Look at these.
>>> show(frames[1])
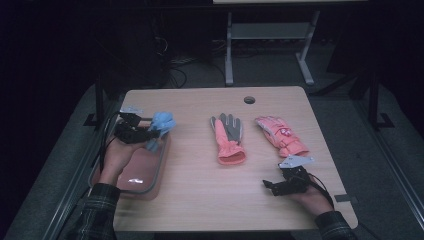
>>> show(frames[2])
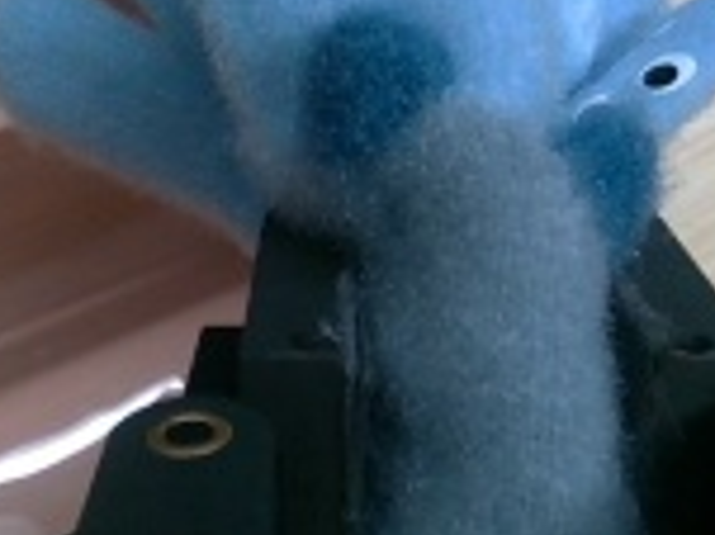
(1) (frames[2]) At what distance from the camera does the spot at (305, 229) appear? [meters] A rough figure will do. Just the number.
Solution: 0.09
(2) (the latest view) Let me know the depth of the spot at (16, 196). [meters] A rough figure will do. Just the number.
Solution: 0.18
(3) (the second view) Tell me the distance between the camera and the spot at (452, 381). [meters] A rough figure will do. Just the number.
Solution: 0.08
